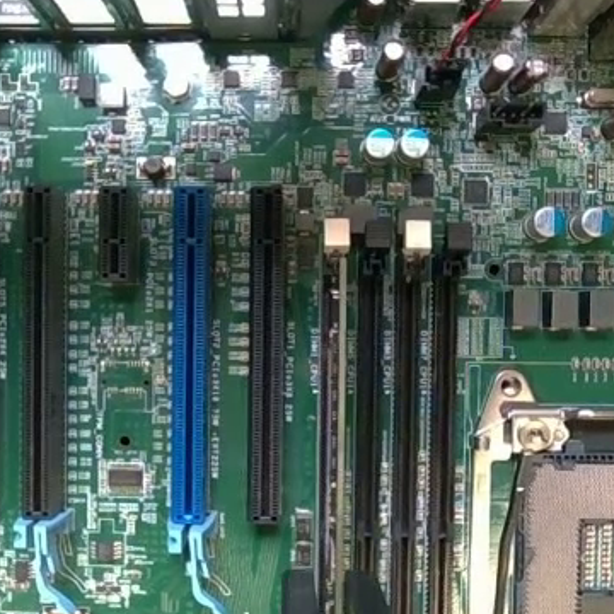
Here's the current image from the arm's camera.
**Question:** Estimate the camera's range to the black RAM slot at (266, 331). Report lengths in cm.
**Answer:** 18.4 cm.

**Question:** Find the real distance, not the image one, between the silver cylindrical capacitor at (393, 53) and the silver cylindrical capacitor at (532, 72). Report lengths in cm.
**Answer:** 3.7 cm.

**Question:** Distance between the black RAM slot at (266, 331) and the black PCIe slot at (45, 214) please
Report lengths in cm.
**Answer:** 6.8 cm.

